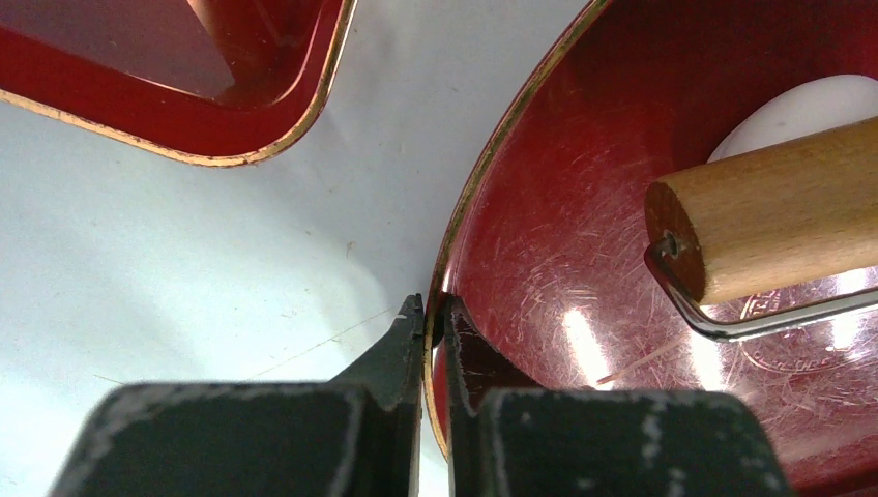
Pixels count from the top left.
> State whether the fingertips appear to the right or left of the light wooden handle at column 766, row 212 in the image.
left
> I need the light wooden handle at column 766, row 212 at the red tray at column 193, row 78. Do I move it left or right in the picture?
left
> For moving the red tray at column 193, row 78 to the light wooden handle at column 766, row 212, state the direction in the image: up or down.
down
